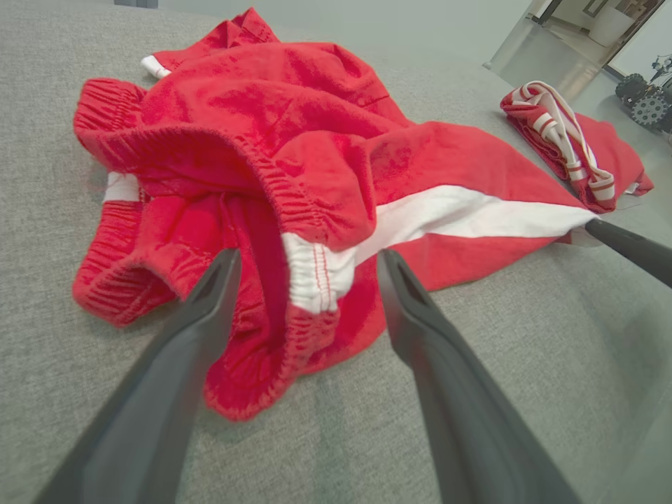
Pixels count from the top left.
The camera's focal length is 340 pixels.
The camera's distance to point 553,269 is greater than its distance to point 38,369 by sixteen centimetres.
The direct distance between point 87,409 and point 274,442 works out to six centimetres.
Taking depth into account, point 553,269 and point 336,19 are sixty-nine centimetres apart.
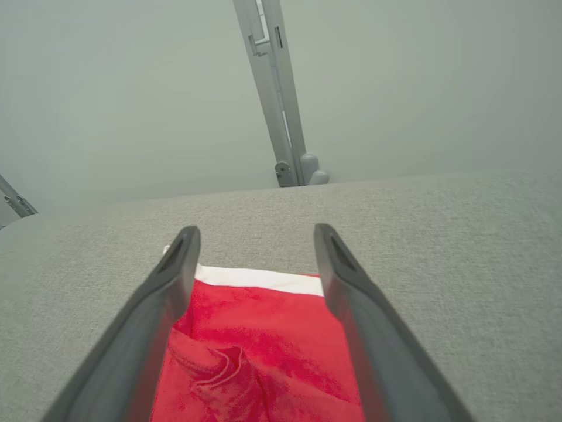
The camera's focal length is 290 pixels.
The camera's distance to point 184,54 is greater than its distance to point 434,21 by seven centimetres.
The direct distance between point 202,125 and point 434,21 works out to forty-six centimetres.
Taking depth into account, point 280,98 and point 514,355 are fifty-three centimetres apart.
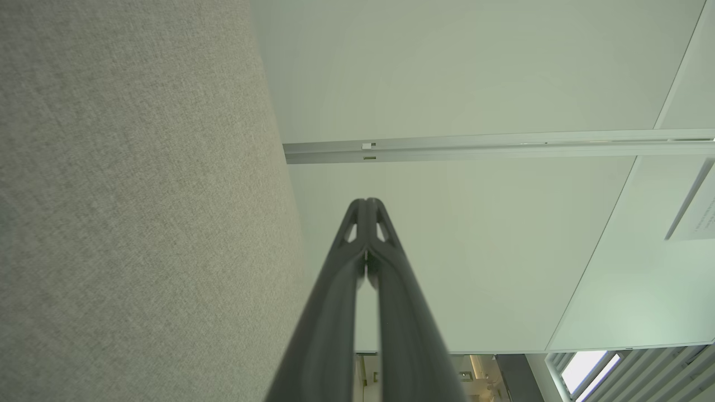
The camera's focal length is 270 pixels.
The camera's distance to point 504,328 is greater than its distance to point 579,121 by forty centimetres.
The direct distance between point 149,355 and point 623,168 works out to ninety-eight centimetres.
Taking depth into account, point 63,250 and point 415,27 are sixty-five centimetres apart.
